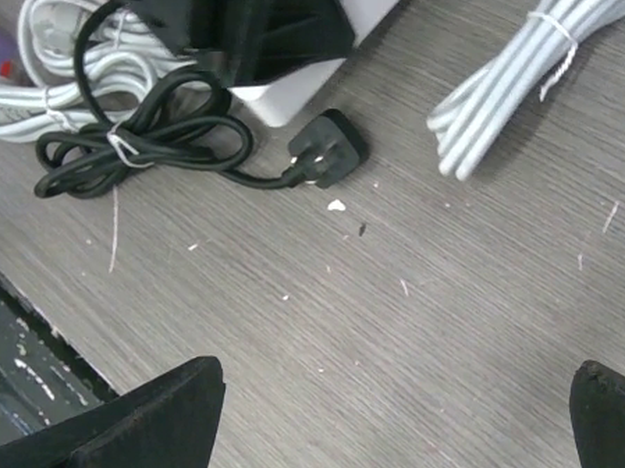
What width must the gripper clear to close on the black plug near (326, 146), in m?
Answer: Approximately 0.041m.
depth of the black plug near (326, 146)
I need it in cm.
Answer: Approximately 32.5cm.
